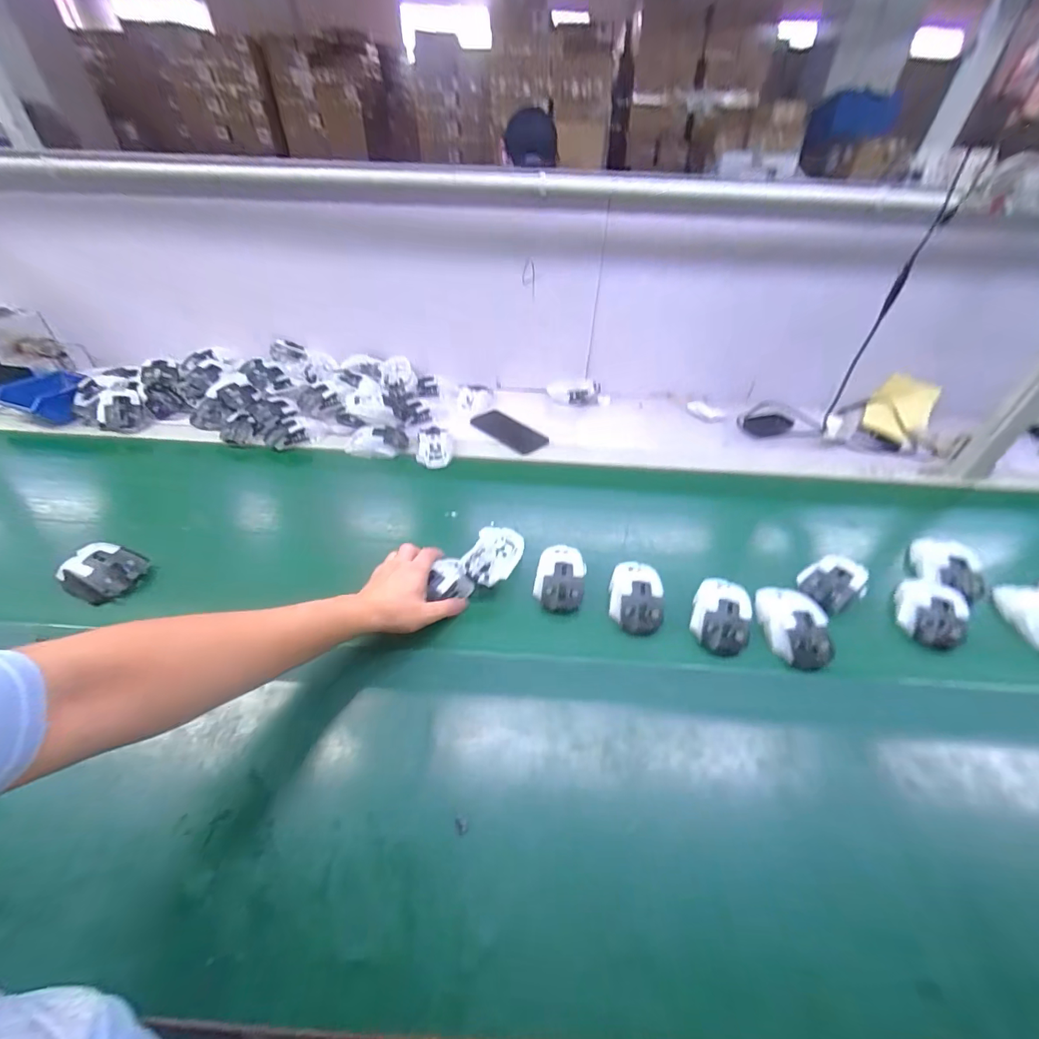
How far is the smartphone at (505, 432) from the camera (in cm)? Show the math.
Edges: (476, 415), (540, 449)
Actual span across the view ~ 14.3 cm
Span in pixels = sqrt((540 - 476)**2 + (449 - 415)**2) = 72 px
Focal length ~ 440 px
Depth = focal length * actual span / span in pixels = 440 * 14.3 / 72 = 87.4 cm
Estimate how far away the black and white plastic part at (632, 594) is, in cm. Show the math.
Edges: (635, 561), (635, 636)
Actual span across the view ~ 9.9 cm
Span in pixels = 636 - 561 = 75 px
Depth = focal length * actual span / span in pixels = 440 * 9.9 / 75 = 58.1 cm
